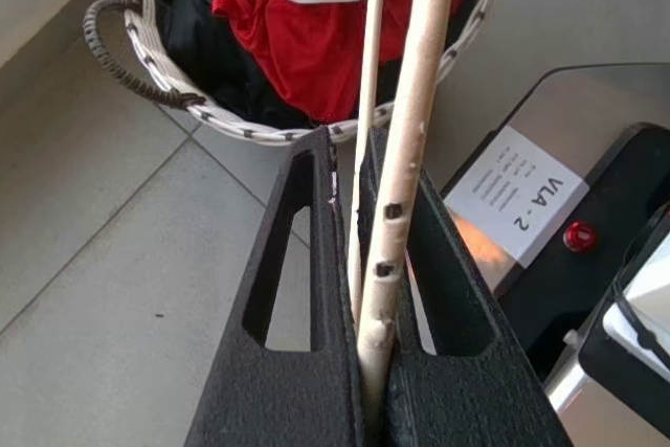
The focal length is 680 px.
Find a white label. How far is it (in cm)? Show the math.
Location: (527, 195)
Edge pixels: (474, 161), (557, 225)
Size in the image = sqrt((557 - 474)**2 + (225 - 161)**2) = 105 px
Physical size ~ 10.2 cm
Depth = focal length * physical size / size in the image = 680 * 10.2 / 105 = 66.1 cm
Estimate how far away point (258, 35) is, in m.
0.662
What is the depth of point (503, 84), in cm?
98.4
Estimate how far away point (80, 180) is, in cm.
101.5
